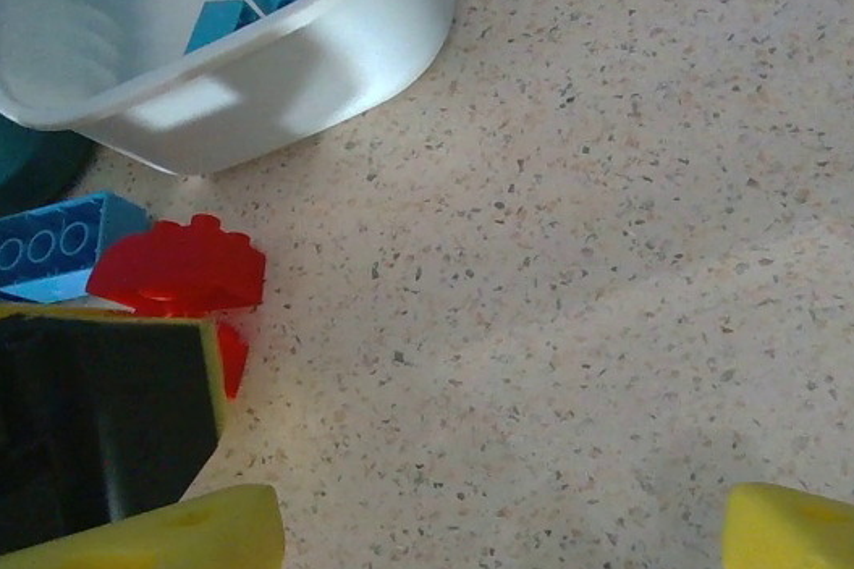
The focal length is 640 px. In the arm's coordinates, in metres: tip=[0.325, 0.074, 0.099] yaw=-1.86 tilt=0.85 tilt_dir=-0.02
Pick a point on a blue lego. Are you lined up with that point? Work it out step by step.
Blue lego: pixel (38, 254)
Where the gripper would land if lowered vertically: (595, 514)
Gap right in the image ≈ -0.203 m
Gap up in the image ≈ 0.093 m
Image right, in the arm's axes = (cos(yaw), sin(yaw)) = (cos(-1.86), sin(-1.86)) = (-0.285, -0.958)
Image up, in the arm's axes = (-sin(yaw), cos(yaw)) = (0.958, -0.285)
Move = gap right * image right + gap up * image up = -0.203 * (-0.285, -0.958) + 0.093 * (0.958, -0.285) = (0.147, 0.168) m
Target = tip + move = (0.325, 0.074) + (0.147, 0.168) = (0.472, 0.242) m
Length of the move = sqrt(0.147^2 + 0.168^2) = 0.223 m
Lined up (within 0.02 m)? 0.223 >= 0.02, so no
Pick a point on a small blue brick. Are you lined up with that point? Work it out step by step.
Small blue brick: pixel (224, 16)
Where the gripper would land if lowered vertically: (595, 514)
Gap right in the image ≈ -0.117 m
Gap up in the image ≈ 0.169 m
Image right, in the arm's axes = (cos(yaw), sin(yaw)) = (cos(-1.86), sin(-1.86)) = (-0.285, -0.958)
Image up, in the arm's axes = (-sin(yaw), cos(yaw)) = (0.958, -0.285)
Move = gap right * image right + gap up * image up = -0.117 * (-0.285, -0.958) + 0.169 * (0.958, -0.285) = (0.195, 0.064) m
Target = tip + move = (0.325, 0.074) + (0.195, 0.064) = (0.520, 0.138) m
Length of the move = sqrt(0.195^2 + 0.064^2) = 0.205 m
Lined up (within 0.02 m)? 0.205 >= 0.02, so no
